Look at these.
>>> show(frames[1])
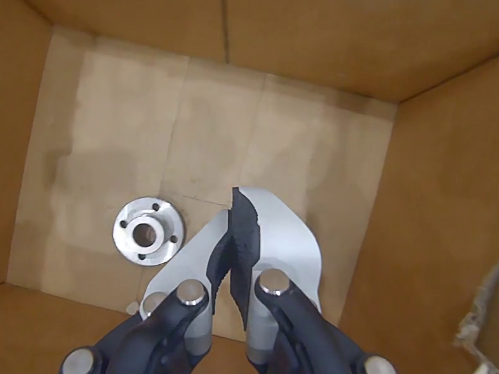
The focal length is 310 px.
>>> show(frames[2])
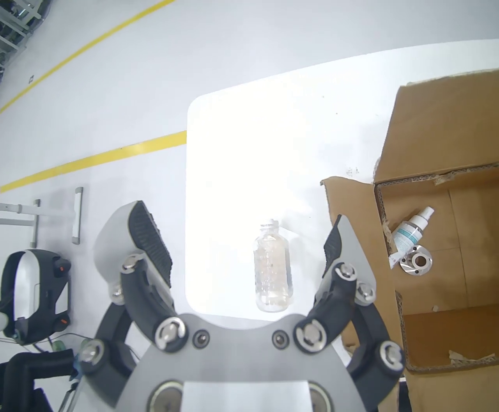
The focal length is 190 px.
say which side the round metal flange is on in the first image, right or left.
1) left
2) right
1) left
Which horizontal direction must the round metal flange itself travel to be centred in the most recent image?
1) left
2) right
1) left
